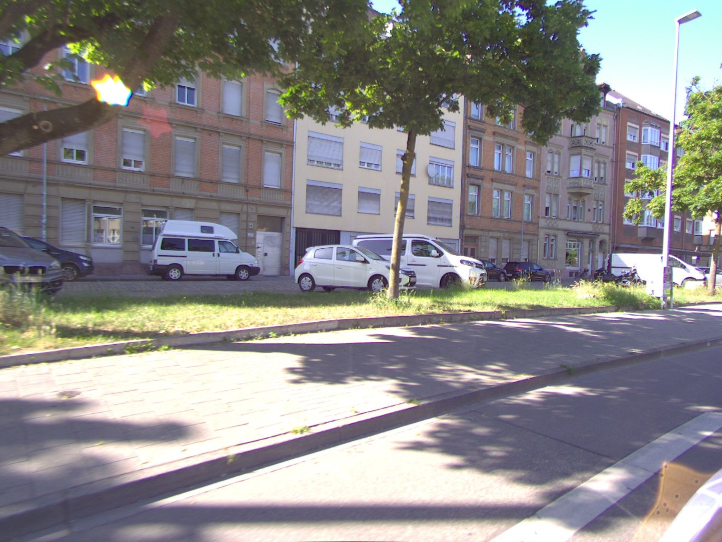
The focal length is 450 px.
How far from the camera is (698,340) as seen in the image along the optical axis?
28.9 feet

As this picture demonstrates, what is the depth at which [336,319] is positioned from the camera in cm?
783

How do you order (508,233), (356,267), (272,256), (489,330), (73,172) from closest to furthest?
(489,330) → (356,267) → (73,172) → (272,256) → (508,233)

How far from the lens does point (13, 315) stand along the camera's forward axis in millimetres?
5759

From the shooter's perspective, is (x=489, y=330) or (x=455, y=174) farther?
(x=455, y=174)

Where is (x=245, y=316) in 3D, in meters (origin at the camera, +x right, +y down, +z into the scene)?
(-1.85, 0.71, 7.14)

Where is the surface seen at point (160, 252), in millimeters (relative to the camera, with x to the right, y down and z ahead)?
(-8259, -722, 18272)

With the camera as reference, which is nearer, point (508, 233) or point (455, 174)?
point (455, 174)

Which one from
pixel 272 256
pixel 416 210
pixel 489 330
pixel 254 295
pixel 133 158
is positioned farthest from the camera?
pixel 416 210

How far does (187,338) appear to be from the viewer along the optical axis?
6063 mm

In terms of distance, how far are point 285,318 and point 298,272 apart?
6814 mm

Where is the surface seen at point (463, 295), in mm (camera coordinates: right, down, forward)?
(2752, 634, 12066)

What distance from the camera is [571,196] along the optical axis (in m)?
40.5

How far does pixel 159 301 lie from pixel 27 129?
3.47 m

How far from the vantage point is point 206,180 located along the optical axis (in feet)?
74.7

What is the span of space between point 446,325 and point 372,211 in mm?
20626

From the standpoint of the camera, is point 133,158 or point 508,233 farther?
point 508,233

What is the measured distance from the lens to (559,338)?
8.14 m

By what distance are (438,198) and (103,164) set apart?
20.9 m

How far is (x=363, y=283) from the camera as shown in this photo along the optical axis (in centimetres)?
1314

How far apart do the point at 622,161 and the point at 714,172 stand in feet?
92.9

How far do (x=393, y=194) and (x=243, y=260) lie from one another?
12751mm

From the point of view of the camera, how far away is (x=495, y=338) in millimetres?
7748
